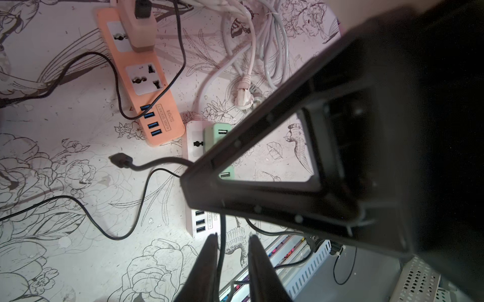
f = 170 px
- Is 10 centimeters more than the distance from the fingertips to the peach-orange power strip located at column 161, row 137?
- No
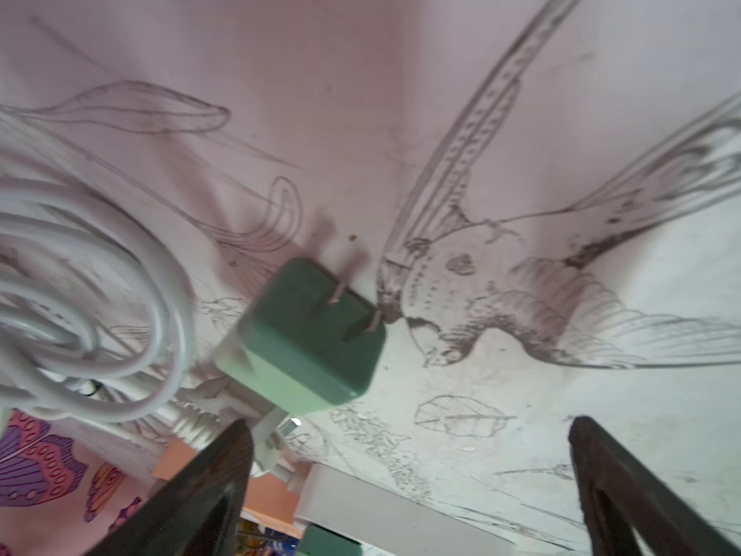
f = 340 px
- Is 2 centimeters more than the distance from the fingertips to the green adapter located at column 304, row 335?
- No
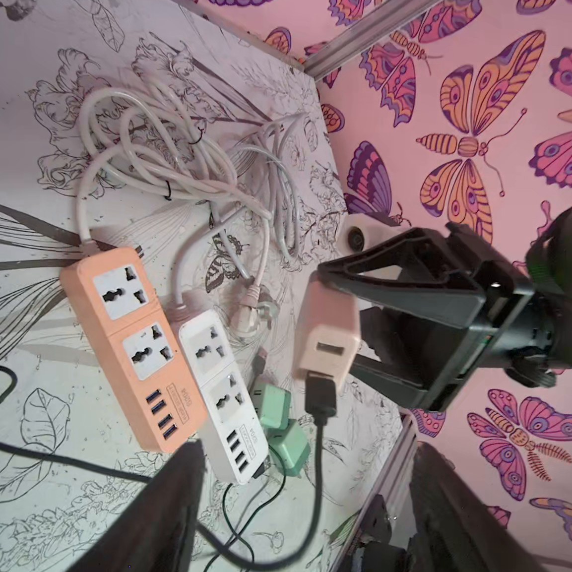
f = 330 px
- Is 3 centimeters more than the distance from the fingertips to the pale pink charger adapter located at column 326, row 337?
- No
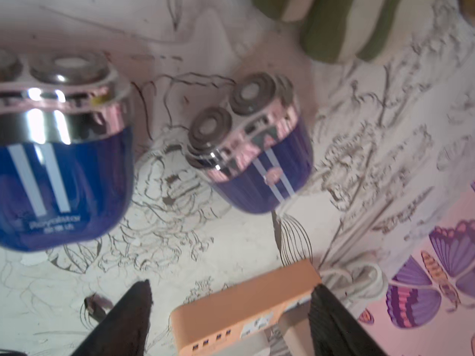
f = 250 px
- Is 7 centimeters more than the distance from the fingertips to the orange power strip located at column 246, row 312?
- No
